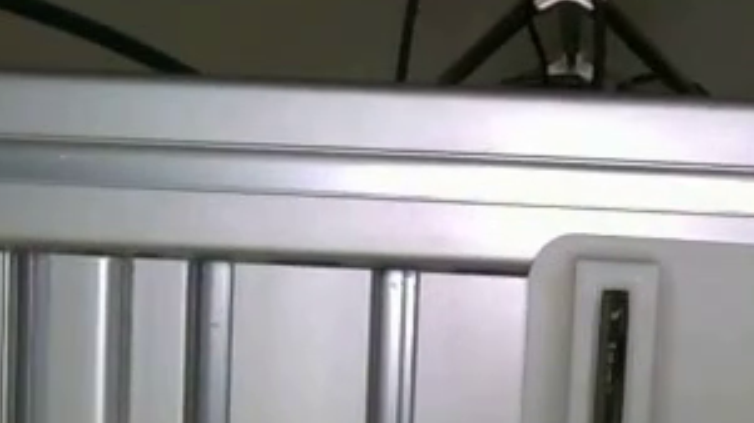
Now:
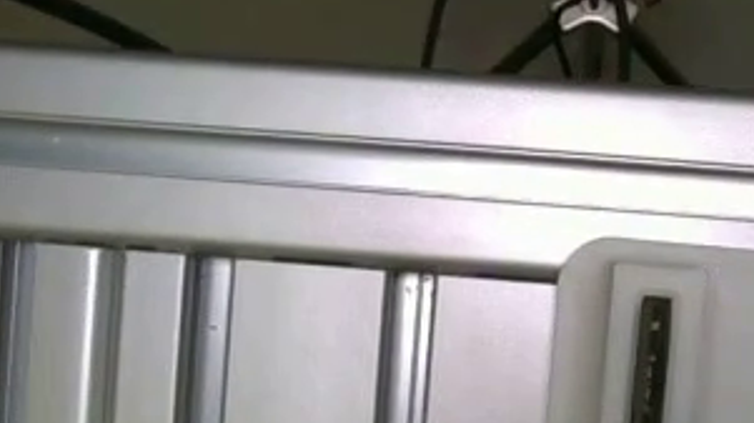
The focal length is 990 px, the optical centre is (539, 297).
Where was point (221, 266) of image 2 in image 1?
[221, 269]
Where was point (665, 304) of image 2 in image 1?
[622, 296]
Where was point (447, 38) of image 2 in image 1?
[423, 19]
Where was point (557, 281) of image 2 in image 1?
[528, 275]
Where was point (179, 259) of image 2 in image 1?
[182, 264]
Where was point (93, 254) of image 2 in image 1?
[103, 262]
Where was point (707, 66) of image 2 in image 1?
[683, 37]
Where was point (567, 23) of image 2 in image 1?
[542, 3]
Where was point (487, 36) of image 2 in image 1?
[463, 17]
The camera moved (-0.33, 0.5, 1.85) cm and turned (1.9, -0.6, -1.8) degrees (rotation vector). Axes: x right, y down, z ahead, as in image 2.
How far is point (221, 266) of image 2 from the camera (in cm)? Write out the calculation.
Same point in image 1: (221, 269)
Lens distortion: small
Without the rotation = (221, 269) rotated by (-1.9, 0.6, 1.8) degrees = (233, 292)
Parallax in y = 292 − 266 = 26 px
Pixels from centre = 292 − 297 = -5 px
Depth = (focal length × move down − pixels from centre × move ahead) / parallax = (990 × 0.5 − (-5) × 1.85) / 26 = (495 − (-9.25)) / 26 = 504.25 / 26 = 19.4 cm
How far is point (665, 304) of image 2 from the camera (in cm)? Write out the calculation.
Same point in image 1: (622, 296)
Lens distortion: small
Without the rotation = (622, 296) rotated by (-1.9, 0.6, 1.8) degrees = (632, 332)
Parallax in x = 632 − 665 = -33 px
Pixels from centre = 632 − 539 = 93 px
Depth = (focal length × move right − pixels from centre × move ahead) / parallax = (990 × (-0.33) − 93 × 1.85) / (-33) = (-326.7 − 172.05) / (-33) = -498.75 / (-33) = 15.1 cm
